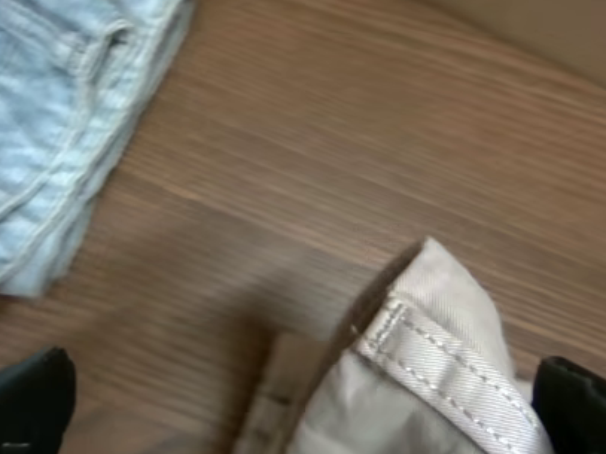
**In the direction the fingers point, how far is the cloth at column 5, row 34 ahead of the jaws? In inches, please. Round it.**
About 5 inches.

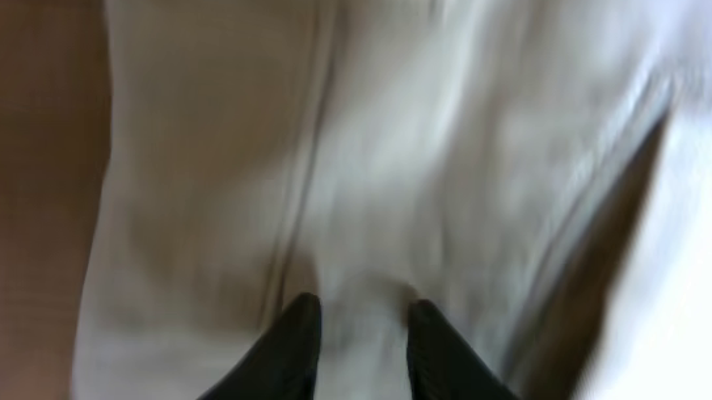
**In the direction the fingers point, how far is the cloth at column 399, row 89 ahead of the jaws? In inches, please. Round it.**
About 1 inch.

